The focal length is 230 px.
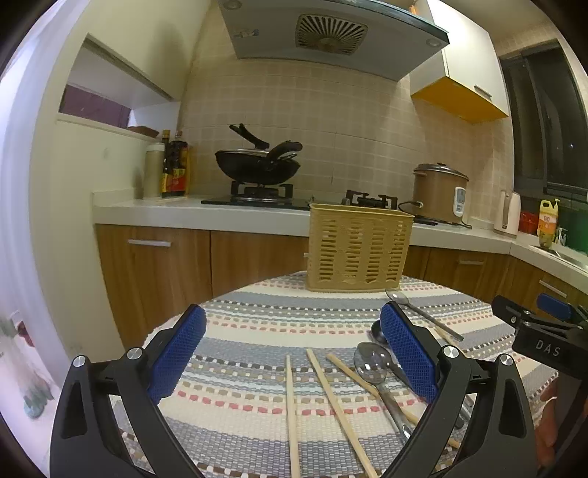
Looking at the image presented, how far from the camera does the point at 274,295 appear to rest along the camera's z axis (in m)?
0.367

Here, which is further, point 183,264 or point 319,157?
point 319,157

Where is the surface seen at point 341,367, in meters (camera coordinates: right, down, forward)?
(0.051, 0.133, 0.213)

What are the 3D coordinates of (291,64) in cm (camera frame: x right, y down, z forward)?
(-1.1, -92.9, 90.2)

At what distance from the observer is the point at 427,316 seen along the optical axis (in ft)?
0.984

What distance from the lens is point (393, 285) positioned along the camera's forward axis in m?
0.397

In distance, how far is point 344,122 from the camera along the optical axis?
100.4 centimetres

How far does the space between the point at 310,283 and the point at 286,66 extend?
1.116 meters

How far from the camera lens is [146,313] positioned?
0.565m

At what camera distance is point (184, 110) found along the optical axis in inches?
36.59

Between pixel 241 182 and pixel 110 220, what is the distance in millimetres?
461

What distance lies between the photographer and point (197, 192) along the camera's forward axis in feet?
3.427

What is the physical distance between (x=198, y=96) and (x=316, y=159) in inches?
28.20

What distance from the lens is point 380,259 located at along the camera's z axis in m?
0.377

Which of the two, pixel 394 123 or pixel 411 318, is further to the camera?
pixel 394 123

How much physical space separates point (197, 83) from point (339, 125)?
0.787 m

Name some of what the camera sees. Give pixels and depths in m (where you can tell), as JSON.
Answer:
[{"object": "striped woven cloth", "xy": [257, 331], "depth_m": 0.275}, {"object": "gas stove", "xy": [260, 199]}, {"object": "tan slotted utensil basket", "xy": [358, 248], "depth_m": 0.369}]

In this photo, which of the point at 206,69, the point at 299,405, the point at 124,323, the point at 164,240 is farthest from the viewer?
the point at 206,69
